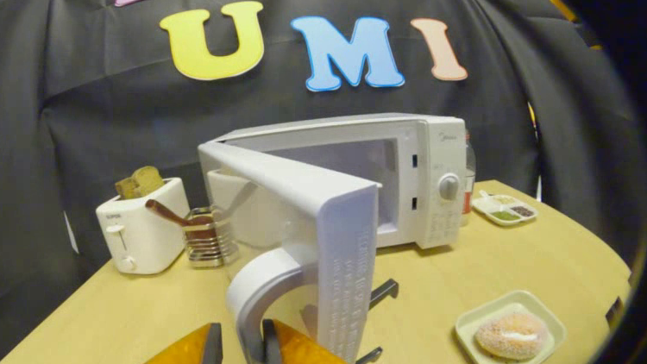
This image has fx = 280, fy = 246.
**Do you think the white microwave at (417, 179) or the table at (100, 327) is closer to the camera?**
The table.

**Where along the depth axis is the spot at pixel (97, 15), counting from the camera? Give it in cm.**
58.3 centimeters.

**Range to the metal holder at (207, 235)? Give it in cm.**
48.0 centimeters.

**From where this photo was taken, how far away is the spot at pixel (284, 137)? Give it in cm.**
42.0 centimeters.

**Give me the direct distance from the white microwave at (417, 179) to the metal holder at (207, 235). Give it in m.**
0.410 meters.

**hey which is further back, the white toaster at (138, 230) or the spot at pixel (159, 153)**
The spot at pixel (159, 153).

